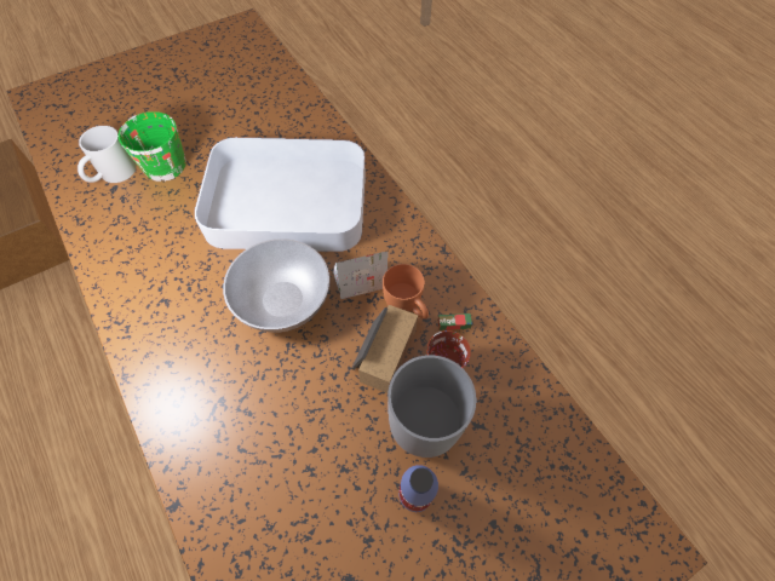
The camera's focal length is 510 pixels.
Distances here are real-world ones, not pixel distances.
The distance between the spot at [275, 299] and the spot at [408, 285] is 24.3 cm.
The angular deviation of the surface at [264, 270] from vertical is 47 deg.
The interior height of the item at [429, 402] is 11.7 cm.
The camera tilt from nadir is 30 deg.
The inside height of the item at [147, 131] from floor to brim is 9.2 cm.
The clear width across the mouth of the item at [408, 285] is 6.8 cm.
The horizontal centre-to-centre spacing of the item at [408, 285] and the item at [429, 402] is 22.4 cm.
